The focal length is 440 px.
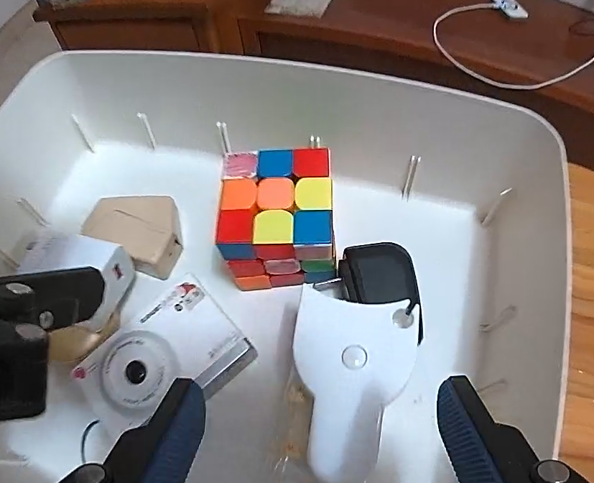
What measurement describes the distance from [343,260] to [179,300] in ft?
0.281

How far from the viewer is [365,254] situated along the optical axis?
0.219m

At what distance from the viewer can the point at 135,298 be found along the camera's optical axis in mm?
242

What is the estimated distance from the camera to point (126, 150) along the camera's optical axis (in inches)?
11.64

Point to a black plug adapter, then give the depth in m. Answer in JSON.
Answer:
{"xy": [381, 277], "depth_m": 0.214}

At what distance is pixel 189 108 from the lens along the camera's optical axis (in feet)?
0.824

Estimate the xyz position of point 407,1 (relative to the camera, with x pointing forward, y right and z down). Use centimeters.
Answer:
(84.4, 23.1, -52.6)

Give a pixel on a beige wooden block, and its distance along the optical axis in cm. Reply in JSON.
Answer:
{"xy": [137, 233], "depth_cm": 23.5}

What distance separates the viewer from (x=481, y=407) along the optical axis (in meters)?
0.091

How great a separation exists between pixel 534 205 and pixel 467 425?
0.140 metres

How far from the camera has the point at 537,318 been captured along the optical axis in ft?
0.525

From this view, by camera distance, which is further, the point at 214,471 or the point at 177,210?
the point at 177,210

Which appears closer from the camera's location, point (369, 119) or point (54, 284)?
point (54, 284)

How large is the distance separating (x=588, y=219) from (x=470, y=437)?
235 mm

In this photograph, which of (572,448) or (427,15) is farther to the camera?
(427,15)

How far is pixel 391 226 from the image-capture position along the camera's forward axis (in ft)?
0.831

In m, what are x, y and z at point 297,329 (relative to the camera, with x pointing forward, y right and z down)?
(0.181, 0.000, 0.036)

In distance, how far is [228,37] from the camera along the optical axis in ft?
2.737

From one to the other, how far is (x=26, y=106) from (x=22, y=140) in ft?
0.070

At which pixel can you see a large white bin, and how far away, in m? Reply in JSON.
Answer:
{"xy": [546, 223], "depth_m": 0.173}

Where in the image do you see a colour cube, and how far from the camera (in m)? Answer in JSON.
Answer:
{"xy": [277, 215], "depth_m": 0.199}
